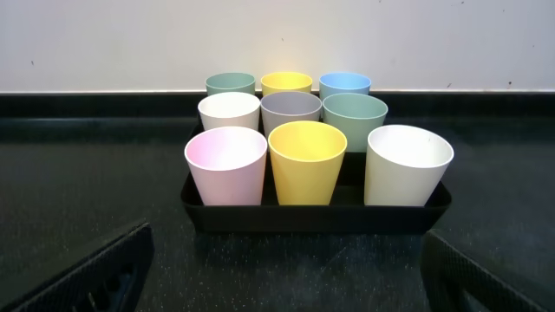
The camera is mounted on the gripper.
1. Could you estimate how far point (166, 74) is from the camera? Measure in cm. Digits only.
47.0
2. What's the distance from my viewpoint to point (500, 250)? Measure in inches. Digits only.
10.4
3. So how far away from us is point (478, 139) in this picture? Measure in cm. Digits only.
43.1
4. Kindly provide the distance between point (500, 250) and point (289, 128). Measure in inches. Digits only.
9.2
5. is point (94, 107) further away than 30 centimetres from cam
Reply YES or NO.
YES
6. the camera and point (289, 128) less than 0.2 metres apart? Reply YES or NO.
NO
